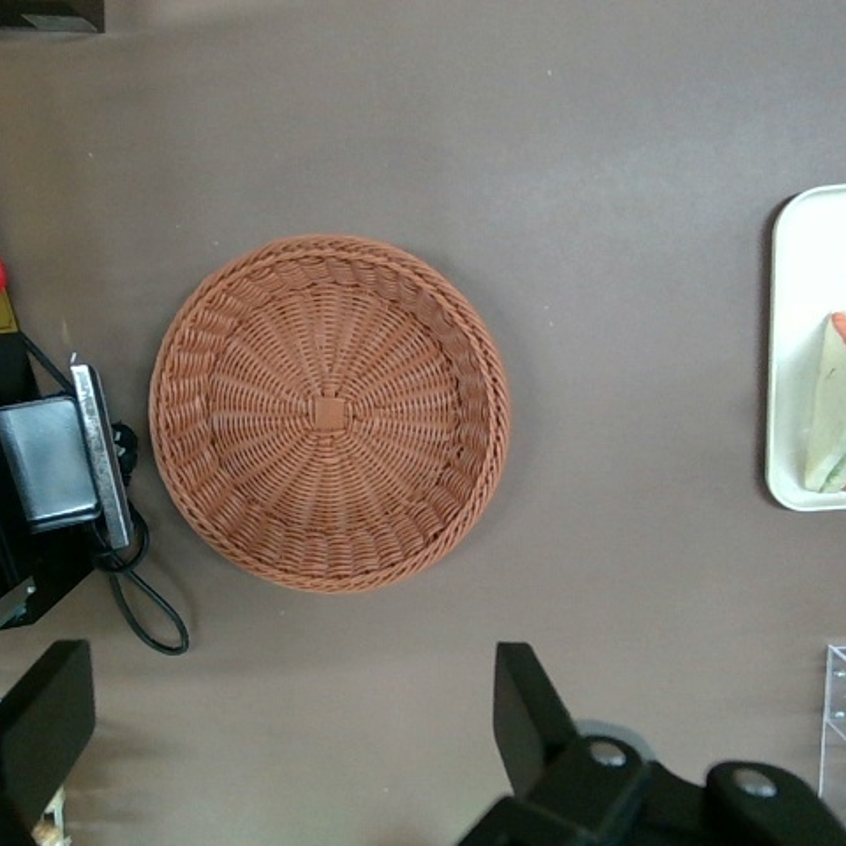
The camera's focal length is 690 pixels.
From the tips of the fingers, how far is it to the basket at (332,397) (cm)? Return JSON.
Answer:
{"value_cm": 42.8}
